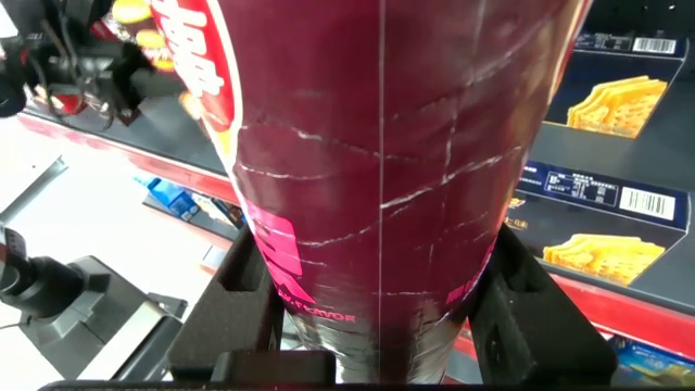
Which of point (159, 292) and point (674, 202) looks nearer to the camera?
point (674, 202)

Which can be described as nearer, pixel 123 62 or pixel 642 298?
pixel 642 298

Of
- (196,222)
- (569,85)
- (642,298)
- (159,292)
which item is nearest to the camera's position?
(642,298)

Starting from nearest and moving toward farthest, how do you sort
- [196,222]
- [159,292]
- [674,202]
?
[674,202] → [196,222] → [159,292]

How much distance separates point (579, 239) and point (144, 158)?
664 millimetres

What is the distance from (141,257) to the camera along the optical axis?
165.0cm

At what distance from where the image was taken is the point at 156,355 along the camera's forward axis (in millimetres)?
504

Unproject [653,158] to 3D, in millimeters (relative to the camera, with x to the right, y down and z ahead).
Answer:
(325, -39, 371)

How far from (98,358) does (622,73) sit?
73.4 cm

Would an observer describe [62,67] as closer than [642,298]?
No

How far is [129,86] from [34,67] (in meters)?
0.119

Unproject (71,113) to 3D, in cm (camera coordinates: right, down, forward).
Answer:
(-58.9, -17.5, 75.4)

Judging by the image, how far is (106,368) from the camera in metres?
0.493

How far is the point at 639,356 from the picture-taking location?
0.539m

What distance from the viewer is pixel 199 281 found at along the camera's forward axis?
59.33 inches

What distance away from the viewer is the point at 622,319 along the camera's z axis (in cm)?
31.9

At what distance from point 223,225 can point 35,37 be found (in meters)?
0.649

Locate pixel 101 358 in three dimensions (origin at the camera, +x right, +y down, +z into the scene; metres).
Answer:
(-0.349, 0.234, 0.502)

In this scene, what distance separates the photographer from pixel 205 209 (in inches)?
38.47

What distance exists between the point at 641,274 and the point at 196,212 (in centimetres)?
102.7

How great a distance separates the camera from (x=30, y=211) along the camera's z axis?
75.81 inches

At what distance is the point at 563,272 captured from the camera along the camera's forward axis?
13.15 inches

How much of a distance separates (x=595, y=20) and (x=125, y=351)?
29.24 inches
